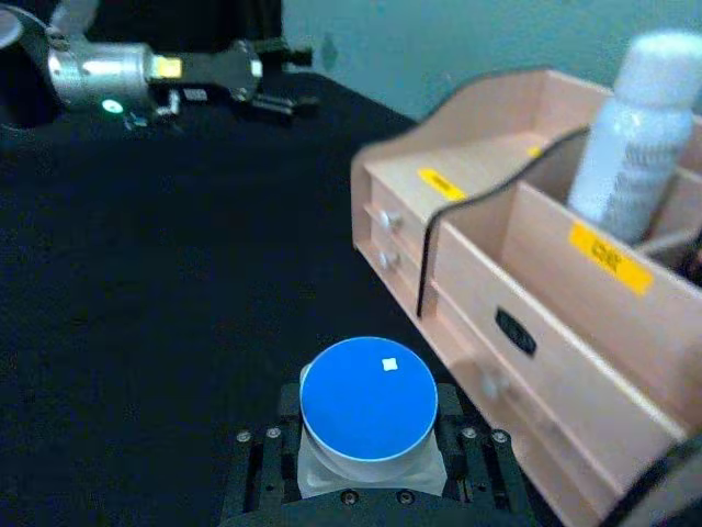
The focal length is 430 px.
the surface at (389, 22) rearward offset from the surface at (561, 335)	0.453 metres
estimated 3D distance, the surface at (680, 264) to the surface at (378, 92)	0.603 metres
which nearer the surface at (680, 264) or the surface at (138, 367)	The surface at (680, 264)
larger camera distance the surface at (245, 66) or the surface at (378, 92)	The surface at (378, 92)
Distance (the surface at (74, 389), the surface at (389, 22))	0.624 metres
the surface at (74, 389) depth	0.283 metres
the surface at (245, 66)–the surface at (138, 367) distance	0.276 metres
